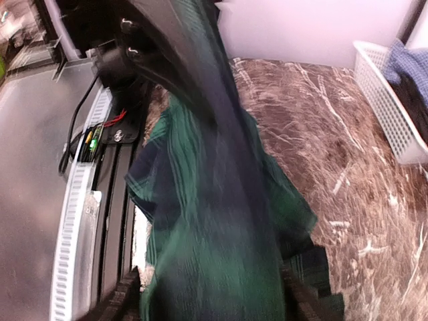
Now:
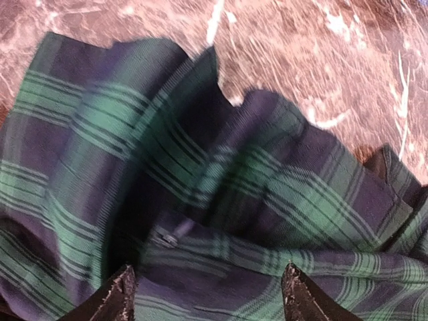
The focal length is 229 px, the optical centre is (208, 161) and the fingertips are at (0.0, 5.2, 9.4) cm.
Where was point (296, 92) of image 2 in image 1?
[366, 229]
